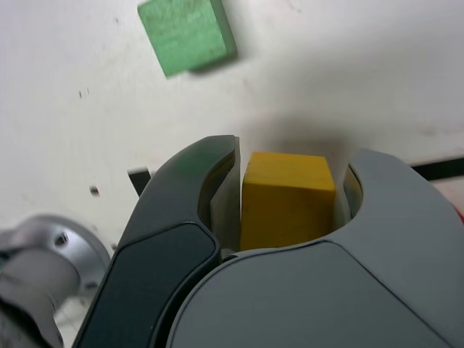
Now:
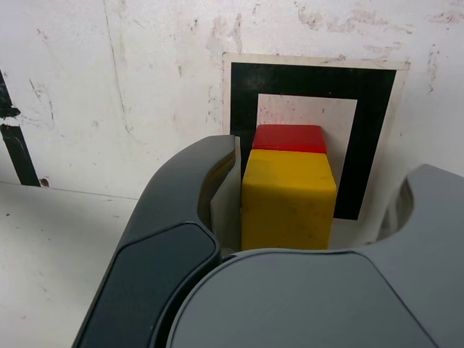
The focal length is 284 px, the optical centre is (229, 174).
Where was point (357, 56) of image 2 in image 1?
out of view
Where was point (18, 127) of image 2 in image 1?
hidden
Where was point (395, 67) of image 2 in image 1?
out of view
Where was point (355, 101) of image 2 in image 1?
out of view
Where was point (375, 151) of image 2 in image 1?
out of view
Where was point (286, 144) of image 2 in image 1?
moved
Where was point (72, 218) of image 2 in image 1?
hidden
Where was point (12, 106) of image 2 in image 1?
hidden
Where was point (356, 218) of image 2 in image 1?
out of view
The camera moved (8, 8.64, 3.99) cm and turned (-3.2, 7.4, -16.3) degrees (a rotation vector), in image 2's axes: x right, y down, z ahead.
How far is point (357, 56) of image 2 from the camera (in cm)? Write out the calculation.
Match in image 1: out of view, so can't triangulate
Depth by eye ≈ 16.1 cm
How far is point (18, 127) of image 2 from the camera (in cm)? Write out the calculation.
Match in image 1: hidden, so can't triangulate
Depth by eye ≈ 22.4 cm
